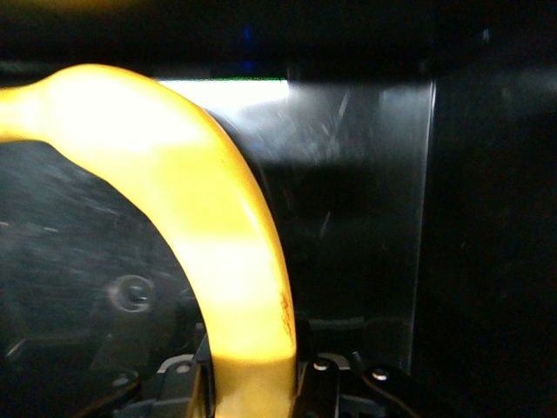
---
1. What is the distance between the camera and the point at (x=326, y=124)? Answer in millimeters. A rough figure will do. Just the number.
159
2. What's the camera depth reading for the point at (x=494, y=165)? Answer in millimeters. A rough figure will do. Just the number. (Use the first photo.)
126
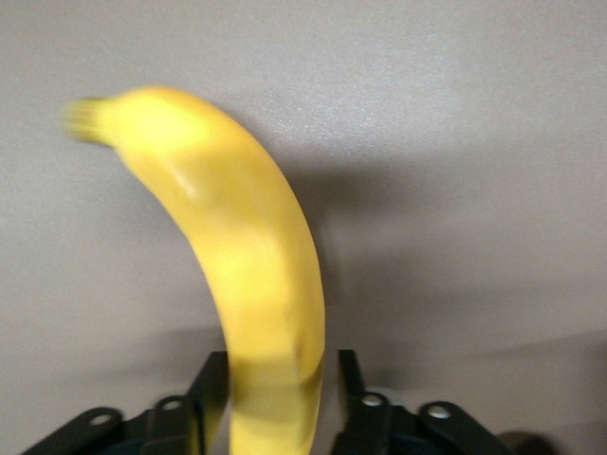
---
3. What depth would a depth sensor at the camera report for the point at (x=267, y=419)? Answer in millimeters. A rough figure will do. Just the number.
136
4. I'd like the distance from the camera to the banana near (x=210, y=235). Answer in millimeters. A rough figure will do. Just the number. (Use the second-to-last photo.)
99
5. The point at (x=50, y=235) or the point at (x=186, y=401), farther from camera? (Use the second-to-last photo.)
point at (x=50, y=235)
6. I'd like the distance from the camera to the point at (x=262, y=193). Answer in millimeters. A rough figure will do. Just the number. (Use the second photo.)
115
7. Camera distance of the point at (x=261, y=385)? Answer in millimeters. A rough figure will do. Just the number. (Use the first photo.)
112
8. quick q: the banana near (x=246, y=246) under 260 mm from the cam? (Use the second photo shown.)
Yes
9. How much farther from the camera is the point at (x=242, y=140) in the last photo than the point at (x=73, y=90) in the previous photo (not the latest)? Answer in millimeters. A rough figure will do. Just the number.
27
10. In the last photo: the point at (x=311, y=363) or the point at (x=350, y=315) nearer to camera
point at (x=311, y=363)
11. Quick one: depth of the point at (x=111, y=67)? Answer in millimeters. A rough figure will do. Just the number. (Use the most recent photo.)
148
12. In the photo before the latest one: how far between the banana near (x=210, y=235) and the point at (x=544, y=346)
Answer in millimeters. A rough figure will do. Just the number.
114
